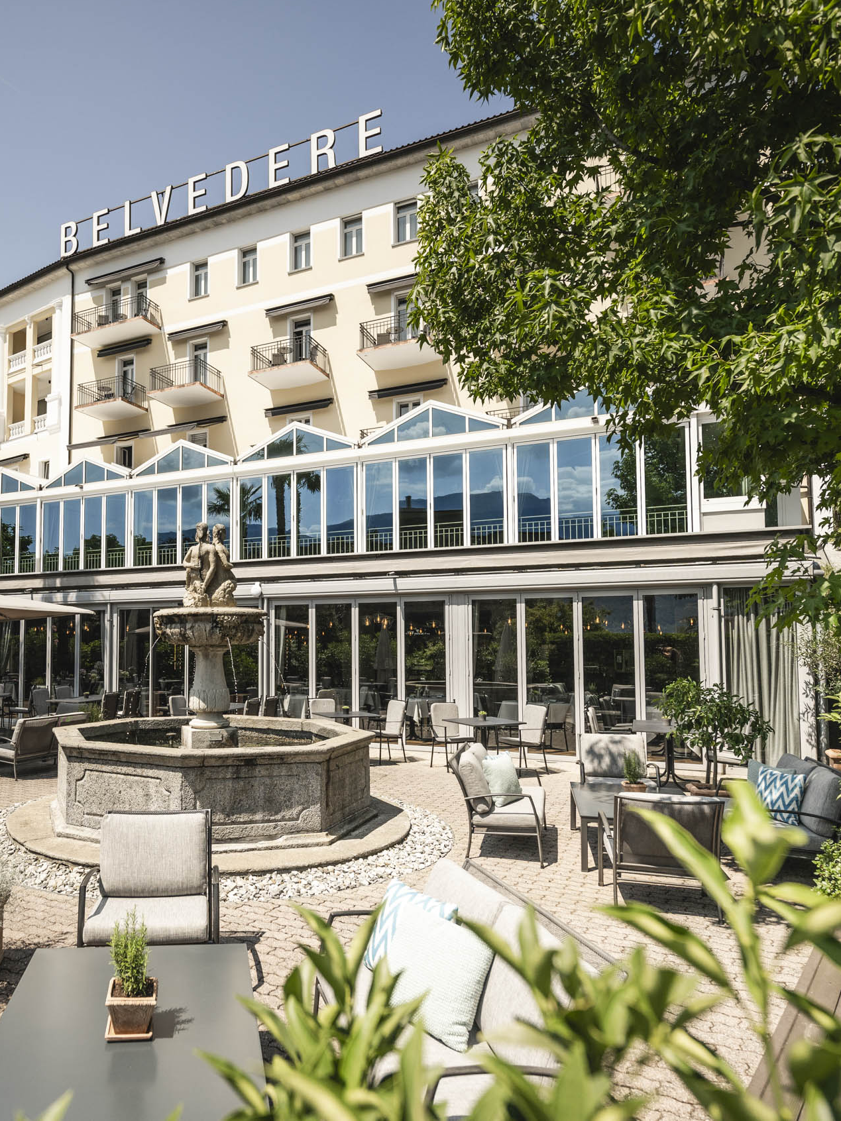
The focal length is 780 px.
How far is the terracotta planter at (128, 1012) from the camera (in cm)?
334.2
